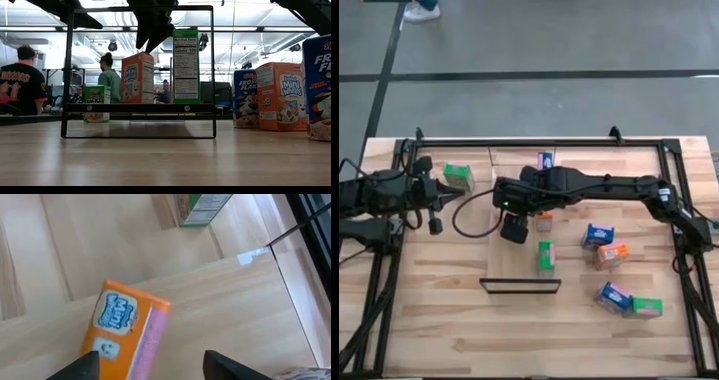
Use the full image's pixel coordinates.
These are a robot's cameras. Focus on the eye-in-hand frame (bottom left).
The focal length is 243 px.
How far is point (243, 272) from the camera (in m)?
0.28
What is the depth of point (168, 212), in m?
0.33
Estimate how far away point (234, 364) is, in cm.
9.1
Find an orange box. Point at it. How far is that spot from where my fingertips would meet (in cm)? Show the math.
Where the fingertips would meet: pixel (158, 364), depth: about 10.9 cm
Orange box: pixel (124, 347), depth: about 12.8 cm
Forward = object depth - fingertip depth = 12.8 - 10.9 = 1.9 cm
Right of the fingertips: about -1.6 cm
Down from the fingertips: about -0.6 cm
Total distance = sqrt(forward^2 + right^2 + down^2) = sqrt(1.9^2 + (-1.6)^2 + (-0.6)^2) = 2.6 cm
